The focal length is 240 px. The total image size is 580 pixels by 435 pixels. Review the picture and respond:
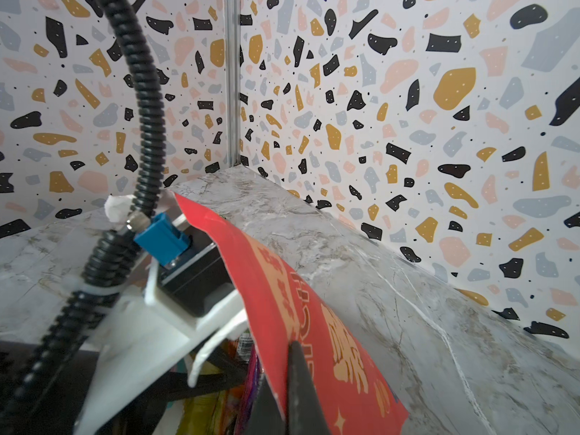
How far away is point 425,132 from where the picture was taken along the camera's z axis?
479mm

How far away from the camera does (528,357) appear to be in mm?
406

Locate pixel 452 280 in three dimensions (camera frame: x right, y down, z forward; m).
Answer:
(0.352, 0.128, 0.535)

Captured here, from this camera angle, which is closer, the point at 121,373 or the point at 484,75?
the point at 121,373

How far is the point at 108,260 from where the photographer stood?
93 mm

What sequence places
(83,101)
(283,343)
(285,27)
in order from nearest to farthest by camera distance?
(283,343), (83,101), (285,27)

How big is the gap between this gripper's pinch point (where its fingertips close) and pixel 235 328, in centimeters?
2.9

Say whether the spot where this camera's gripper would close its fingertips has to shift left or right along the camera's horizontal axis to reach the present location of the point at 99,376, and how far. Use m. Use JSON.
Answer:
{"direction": "left", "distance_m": 0.085}

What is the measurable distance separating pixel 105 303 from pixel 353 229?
0.613 m

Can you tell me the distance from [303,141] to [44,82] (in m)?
0.558

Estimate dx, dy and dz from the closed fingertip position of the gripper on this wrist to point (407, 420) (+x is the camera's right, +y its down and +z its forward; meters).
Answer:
(0.152, 0.192, 0.219)

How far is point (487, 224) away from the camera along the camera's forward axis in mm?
462

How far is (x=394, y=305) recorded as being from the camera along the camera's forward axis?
45.5cm

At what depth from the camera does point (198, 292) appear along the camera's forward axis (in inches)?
4.00

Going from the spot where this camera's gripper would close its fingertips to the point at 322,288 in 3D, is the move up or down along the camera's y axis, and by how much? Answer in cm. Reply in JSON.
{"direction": "down", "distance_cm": 7.5}

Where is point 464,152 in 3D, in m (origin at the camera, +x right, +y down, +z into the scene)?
(0.319, -0.111, 0.448)

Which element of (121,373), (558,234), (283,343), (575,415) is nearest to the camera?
(283,343)

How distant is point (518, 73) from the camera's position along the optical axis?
14.67 inches

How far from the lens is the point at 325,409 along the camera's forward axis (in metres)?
0.088

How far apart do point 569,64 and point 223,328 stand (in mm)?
534

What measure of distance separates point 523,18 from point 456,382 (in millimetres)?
500

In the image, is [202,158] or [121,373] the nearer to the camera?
[121,373]

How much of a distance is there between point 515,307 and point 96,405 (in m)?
0.639

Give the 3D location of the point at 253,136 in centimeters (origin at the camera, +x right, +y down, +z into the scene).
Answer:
(-11.8, -24.7, 78.8)

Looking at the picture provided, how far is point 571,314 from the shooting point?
0.423 m

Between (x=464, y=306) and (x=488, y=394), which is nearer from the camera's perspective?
(x=488, y=394)

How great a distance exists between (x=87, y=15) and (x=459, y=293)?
912 mm
